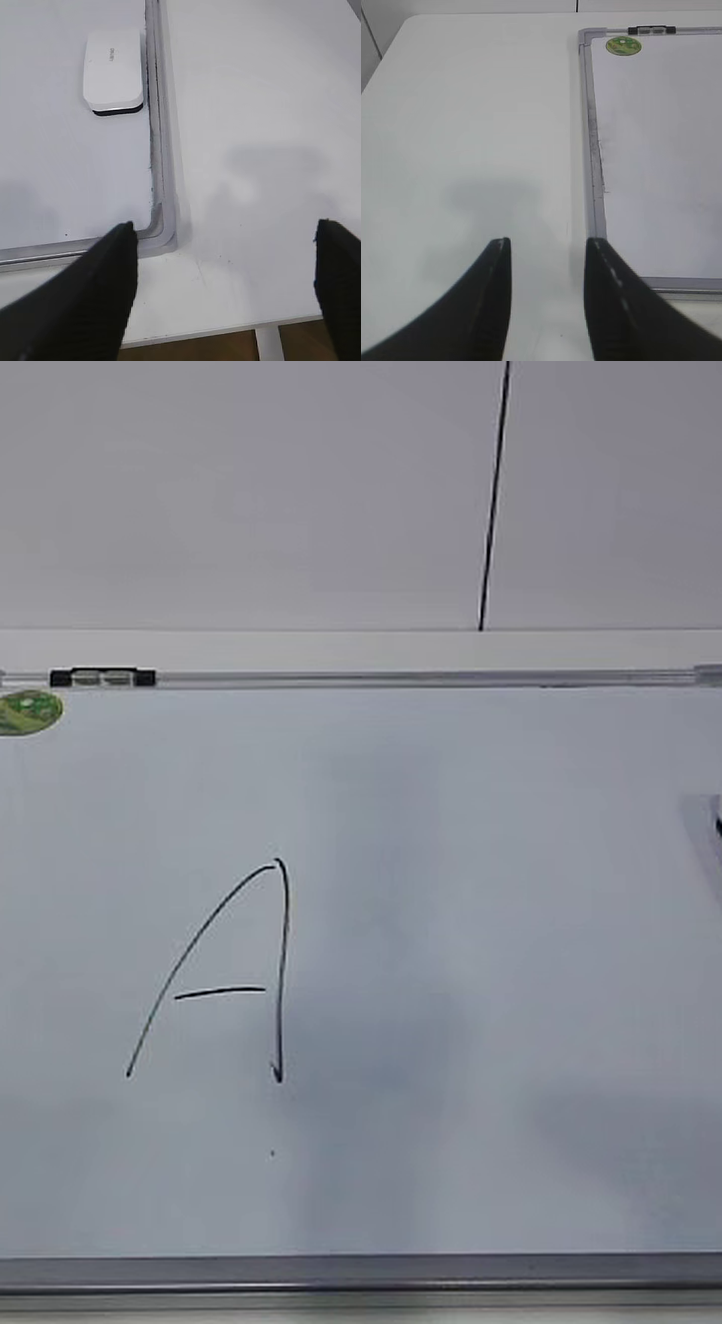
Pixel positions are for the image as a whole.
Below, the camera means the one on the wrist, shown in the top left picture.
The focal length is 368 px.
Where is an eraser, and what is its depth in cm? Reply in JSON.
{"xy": [113, 71], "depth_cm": 40.2}
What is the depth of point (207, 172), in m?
0.378
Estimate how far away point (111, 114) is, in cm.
40.5
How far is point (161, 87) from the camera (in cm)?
43.5
